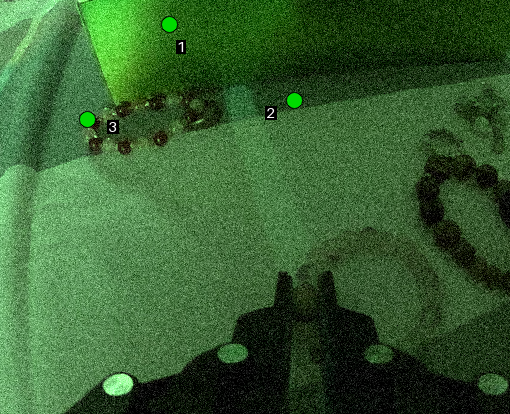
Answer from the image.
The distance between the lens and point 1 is 16.8 centimeters.
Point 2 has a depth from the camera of 19.7 centimeters.
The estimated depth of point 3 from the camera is 20.5 centimeters.
